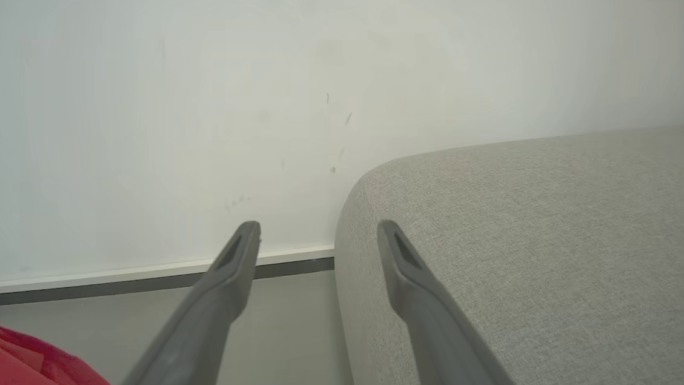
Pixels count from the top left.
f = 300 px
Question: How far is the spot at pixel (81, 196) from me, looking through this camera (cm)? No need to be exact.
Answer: 49 centimetres

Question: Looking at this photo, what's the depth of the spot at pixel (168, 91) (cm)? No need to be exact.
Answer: 44 centimetres

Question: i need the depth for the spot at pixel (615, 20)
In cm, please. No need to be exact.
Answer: 47 centimetres

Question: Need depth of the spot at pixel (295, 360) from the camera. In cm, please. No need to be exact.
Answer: 48 centimetres

